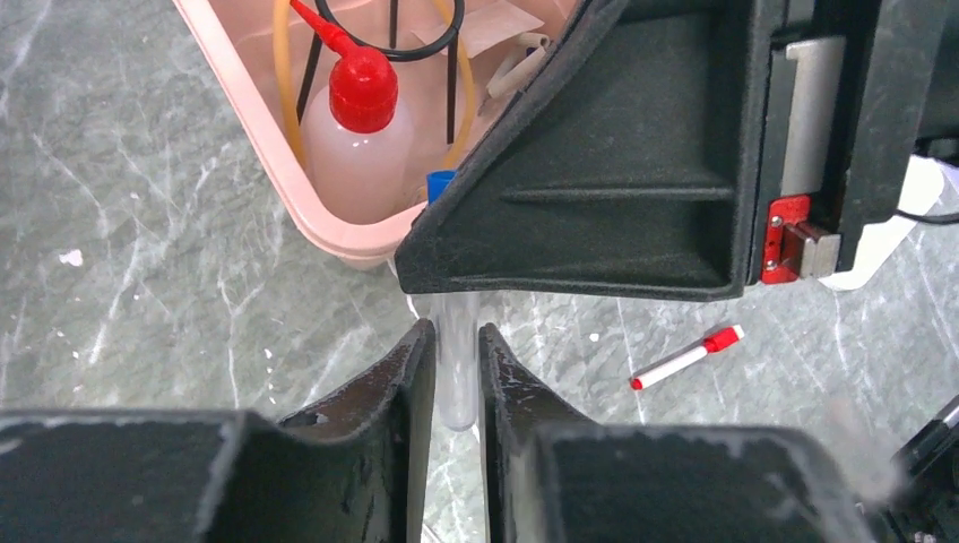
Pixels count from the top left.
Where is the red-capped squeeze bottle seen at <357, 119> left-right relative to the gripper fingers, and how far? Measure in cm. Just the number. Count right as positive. -5.6
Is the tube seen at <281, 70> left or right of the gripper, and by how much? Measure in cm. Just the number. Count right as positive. -9.5
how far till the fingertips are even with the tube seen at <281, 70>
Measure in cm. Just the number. 15.2
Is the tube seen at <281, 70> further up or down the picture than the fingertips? up
